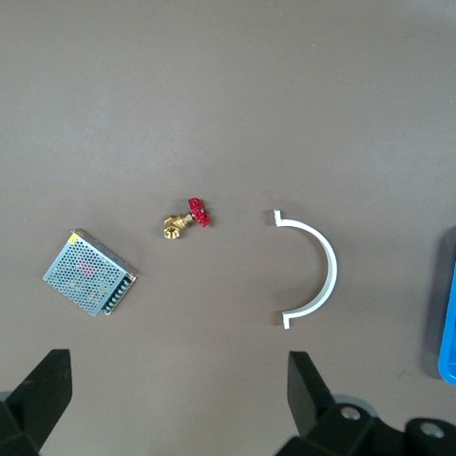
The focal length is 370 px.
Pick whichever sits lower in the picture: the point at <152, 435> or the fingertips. In the picture, the point at <152, 435> appears lower than the fingertips.
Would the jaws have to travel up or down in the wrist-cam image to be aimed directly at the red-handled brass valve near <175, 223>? Go up to aim at the red-handled brass valve near <175, 223>.
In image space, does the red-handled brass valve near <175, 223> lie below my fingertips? No.
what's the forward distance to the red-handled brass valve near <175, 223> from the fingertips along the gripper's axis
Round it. 43 centimeters or so.
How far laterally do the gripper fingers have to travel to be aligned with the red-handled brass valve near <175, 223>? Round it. 3 centimeters left to line up with the red-handled brass valve near <175, 223>.
